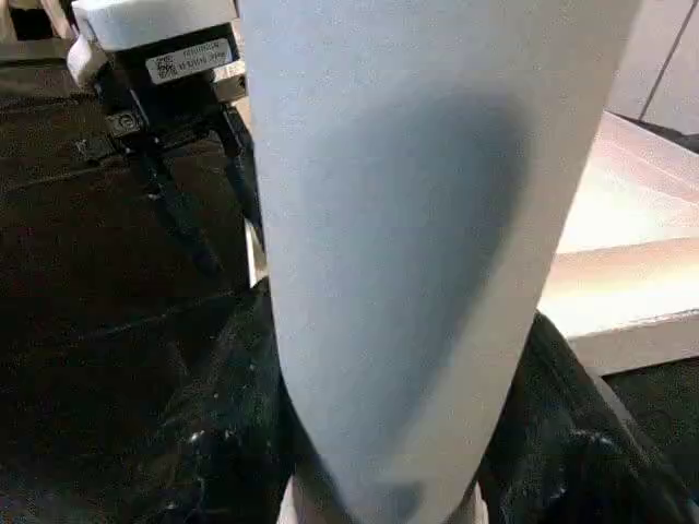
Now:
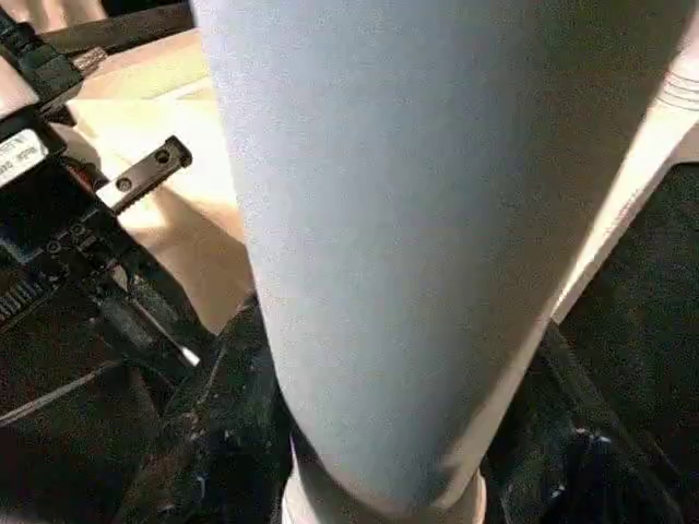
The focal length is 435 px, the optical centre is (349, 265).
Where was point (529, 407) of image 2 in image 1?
on the gripper
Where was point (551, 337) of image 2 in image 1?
on the gripper
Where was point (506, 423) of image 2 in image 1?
on the gripper
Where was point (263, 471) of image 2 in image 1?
on the gripper
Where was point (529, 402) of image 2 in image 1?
on the gripper
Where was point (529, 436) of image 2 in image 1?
on the gripper
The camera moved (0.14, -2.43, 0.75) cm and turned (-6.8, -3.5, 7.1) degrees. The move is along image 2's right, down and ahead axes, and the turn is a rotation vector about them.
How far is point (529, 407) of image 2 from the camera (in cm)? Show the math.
Match in image 1: it moves with the camera, so can't triangulate
Estimated depth ≈ 7.2 cm
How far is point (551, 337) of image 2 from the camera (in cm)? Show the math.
Match in image 1: it moves with the camera, so can't triangulate
Estimated depth ≈ 7.7 cm
